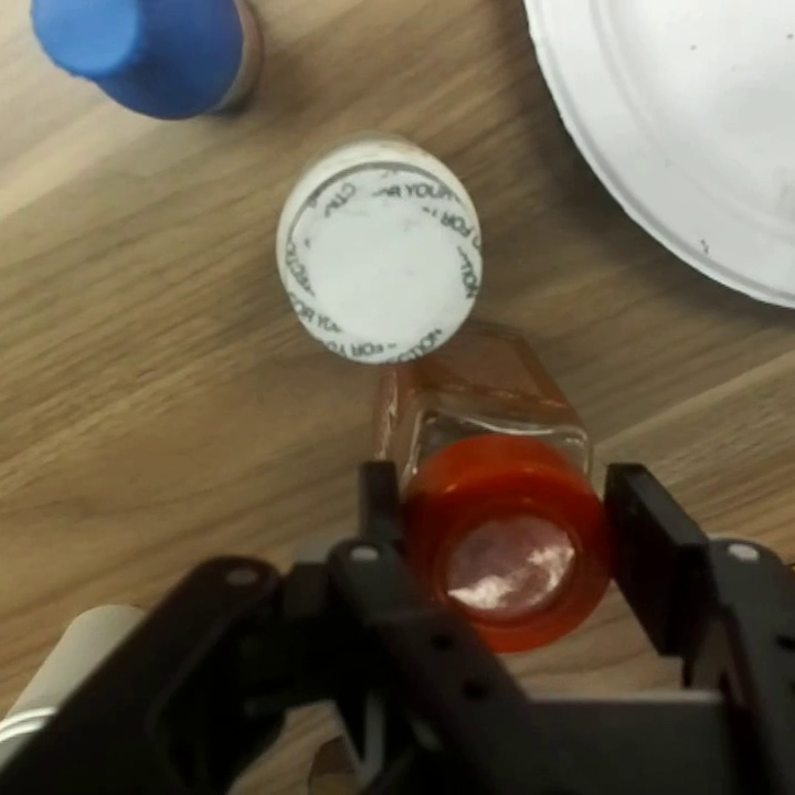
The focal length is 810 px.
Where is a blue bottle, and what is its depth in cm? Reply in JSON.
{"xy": [165, 51], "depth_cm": 13.9}
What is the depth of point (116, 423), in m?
0.262
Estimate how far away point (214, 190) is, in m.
0.236
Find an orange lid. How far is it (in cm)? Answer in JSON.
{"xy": [504, 511], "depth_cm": 15.3}
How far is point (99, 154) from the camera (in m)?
0.232
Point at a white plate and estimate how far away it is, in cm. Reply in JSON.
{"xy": [705, 89], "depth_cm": 22.5}
